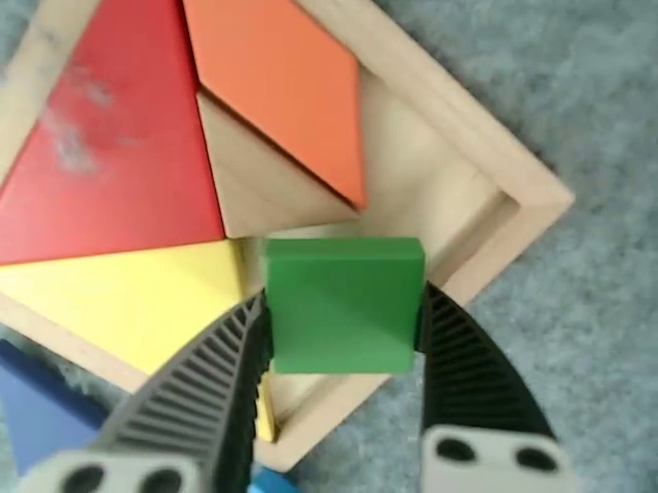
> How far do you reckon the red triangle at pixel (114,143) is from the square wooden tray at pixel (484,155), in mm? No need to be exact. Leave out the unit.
89
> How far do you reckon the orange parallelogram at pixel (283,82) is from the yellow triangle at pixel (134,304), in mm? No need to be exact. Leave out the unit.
71
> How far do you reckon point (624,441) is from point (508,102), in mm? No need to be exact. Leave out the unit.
126
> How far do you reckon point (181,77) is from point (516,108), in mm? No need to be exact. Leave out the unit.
80
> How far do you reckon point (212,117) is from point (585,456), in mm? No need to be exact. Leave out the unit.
165
